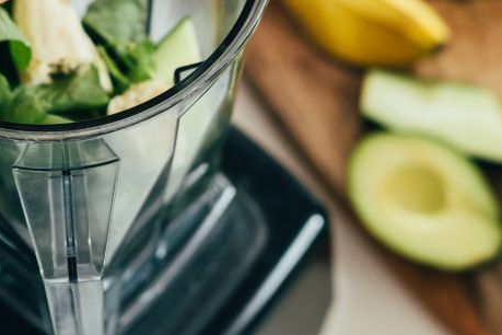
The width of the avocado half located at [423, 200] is 5.7 centimetres.
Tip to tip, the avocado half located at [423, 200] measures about 8.7 centimetres.
